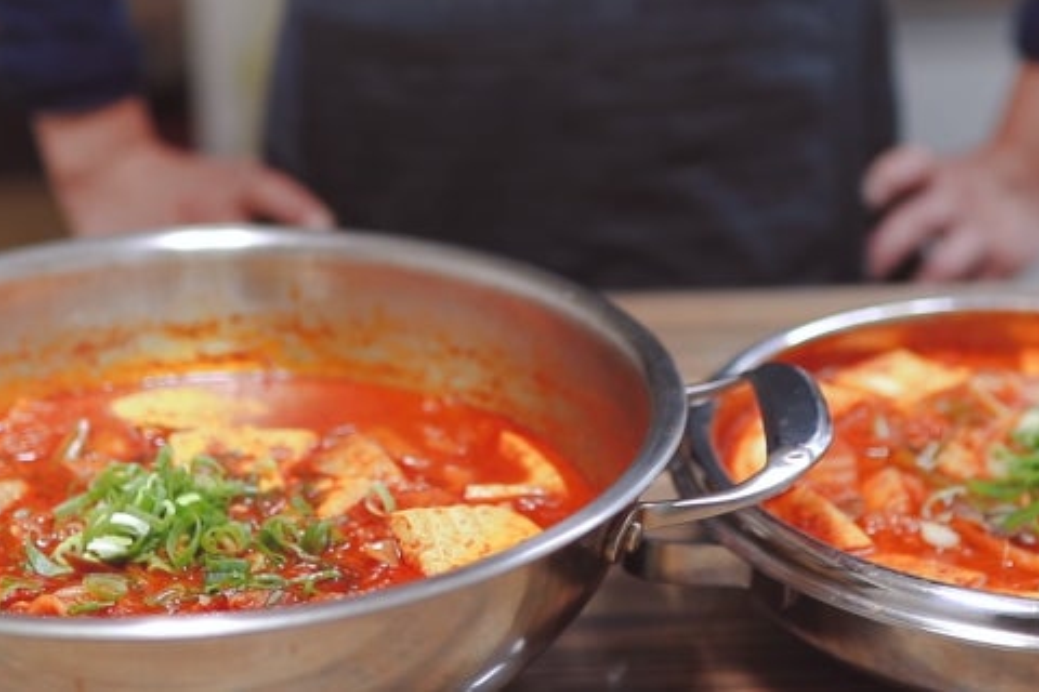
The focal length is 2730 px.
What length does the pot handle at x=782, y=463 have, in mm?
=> 82 millimeters
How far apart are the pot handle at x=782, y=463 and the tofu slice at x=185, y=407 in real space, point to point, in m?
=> 0.244 meters
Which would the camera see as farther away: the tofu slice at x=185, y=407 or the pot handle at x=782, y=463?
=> the tofu slice
